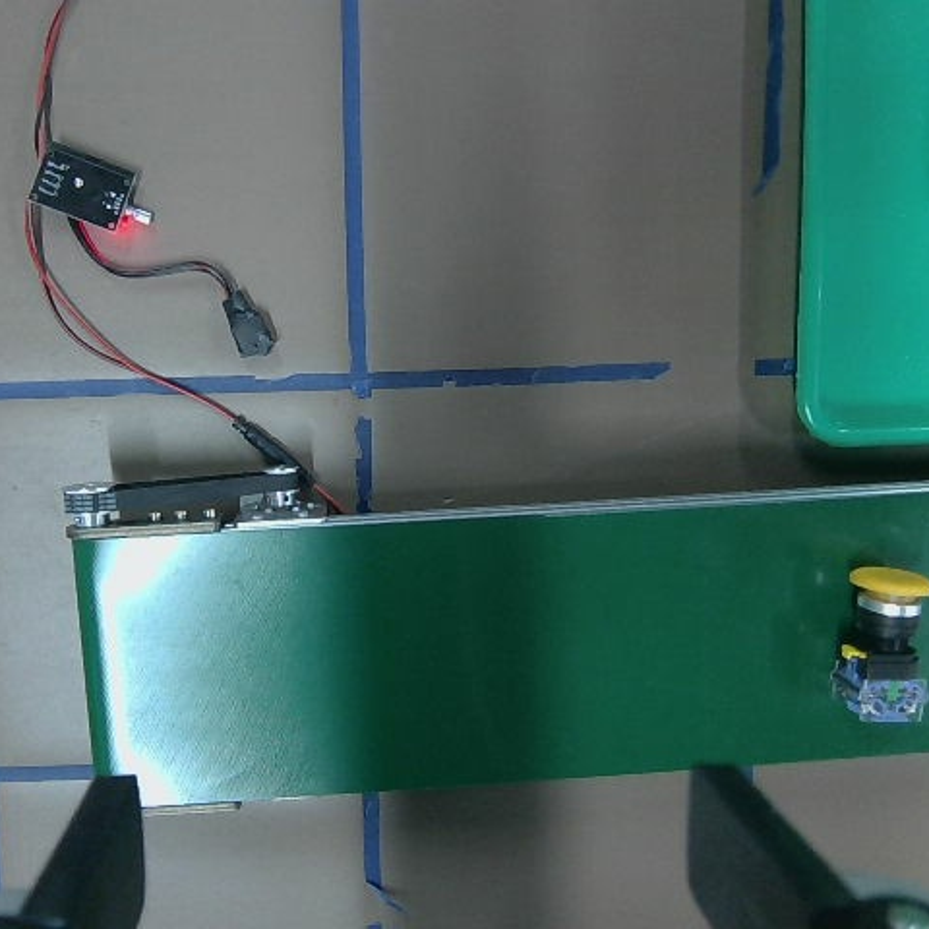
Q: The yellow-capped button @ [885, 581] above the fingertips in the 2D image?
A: Yes.
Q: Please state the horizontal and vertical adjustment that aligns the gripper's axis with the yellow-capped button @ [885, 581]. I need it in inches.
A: 10.9 inches to the right, 1.5 inches down.
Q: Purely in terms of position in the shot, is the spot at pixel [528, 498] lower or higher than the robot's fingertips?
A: Higher.
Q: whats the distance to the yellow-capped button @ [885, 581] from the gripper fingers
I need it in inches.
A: About 16.6 inches.
